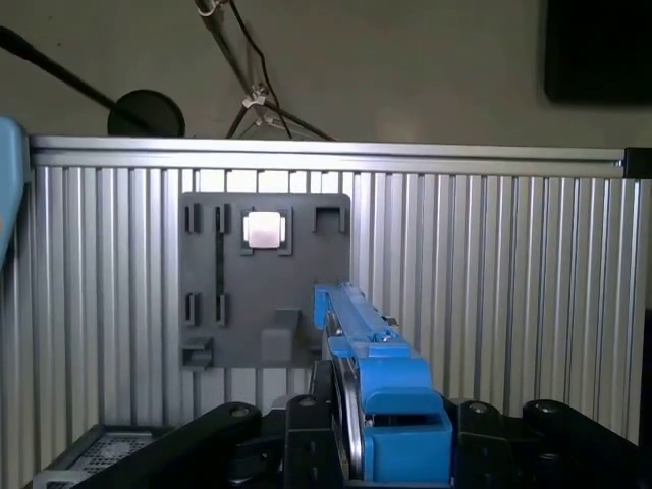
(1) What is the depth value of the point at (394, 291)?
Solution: 50.1 centimeters
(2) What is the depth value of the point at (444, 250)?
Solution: 50.3 centimeters
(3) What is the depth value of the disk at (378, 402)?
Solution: 11.3 centimeters
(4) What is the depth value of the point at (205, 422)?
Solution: 10.7 centimeters
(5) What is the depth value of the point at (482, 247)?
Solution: 50.6 centimeters
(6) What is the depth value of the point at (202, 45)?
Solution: 124.5 centimeters
